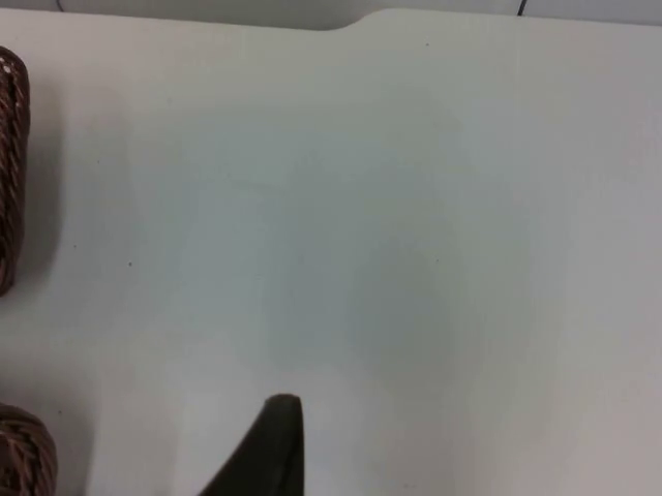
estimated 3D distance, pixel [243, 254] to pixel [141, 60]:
7.4 inches.
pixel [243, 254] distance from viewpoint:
17.2 inches.
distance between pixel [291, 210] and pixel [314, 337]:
3.8 inches.
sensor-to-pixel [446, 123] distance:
18.7 inches.
